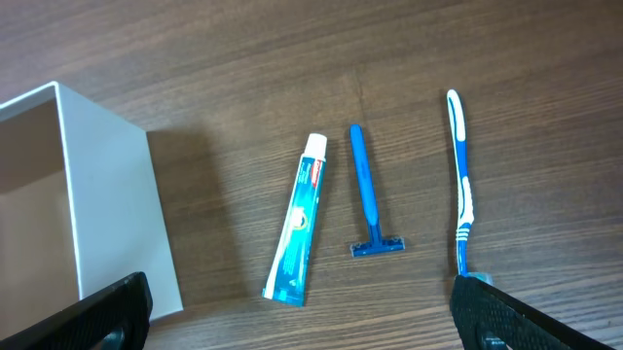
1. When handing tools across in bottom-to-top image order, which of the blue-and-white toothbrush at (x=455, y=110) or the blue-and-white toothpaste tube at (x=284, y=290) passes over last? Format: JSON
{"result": "the blue-and-white toothbrush"}
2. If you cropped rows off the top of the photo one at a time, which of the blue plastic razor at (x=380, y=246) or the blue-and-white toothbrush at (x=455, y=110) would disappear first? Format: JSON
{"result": "the blue-and-white toothbrush"}
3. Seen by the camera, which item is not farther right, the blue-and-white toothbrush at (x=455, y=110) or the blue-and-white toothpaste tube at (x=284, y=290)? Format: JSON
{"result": "the blue-and-white toothpaste tube"}
